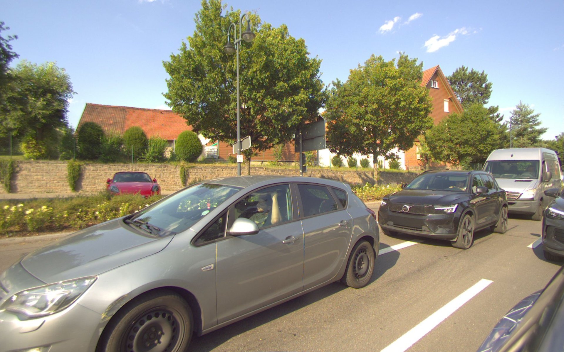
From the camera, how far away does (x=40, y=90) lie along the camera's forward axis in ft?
59.3

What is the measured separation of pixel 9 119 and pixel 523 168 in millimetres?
25245

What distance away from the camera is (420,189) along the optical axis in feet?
22.4

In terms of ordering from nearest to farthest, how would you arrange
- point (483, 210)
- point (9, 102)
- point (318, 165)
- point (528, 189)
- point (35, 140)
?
1. point (483, 210)
2. point (528, 189)
3. point (9, 102)
4. point (35, 140)
5. point (318, 165)

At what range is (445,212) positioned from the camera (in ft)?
19.1

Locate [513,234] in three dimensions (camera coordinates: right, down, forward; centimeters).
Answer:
(586, 150, 727)

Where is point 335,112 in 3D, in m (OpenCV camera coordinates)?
(3.67, -3.73, 18.70)

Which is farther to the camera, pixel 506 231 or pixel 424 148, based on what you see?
pixel 424 148

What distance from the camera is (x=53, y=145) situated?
23.7m

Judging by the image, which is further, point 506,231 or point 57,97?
point 57,97

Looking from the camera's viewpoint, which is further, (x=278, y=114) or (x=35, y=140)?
(x=35, y=140)

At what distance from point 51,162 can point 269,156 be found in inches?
647

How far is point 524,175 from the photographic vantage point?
1036cm

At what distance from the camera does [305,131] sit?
1536 cm

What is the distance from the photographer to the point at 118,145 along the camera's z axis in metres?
21.5

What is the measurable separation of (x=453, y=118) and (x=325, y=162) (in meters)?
12.0

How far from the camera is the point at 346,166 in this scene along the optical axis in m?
31.3

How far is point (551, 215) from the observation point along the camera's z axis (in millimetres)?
5030

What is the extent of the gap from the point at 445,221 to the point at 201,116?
34.3ft

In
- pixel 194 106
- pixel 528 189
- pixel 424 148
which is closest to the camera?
pixel 528 189

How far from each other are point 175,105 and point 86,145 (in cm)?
1084

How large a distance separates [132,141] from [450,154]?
24.9m

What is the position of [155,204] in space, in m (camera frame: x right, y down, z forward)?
(-1.51, 0.37, 3.60)
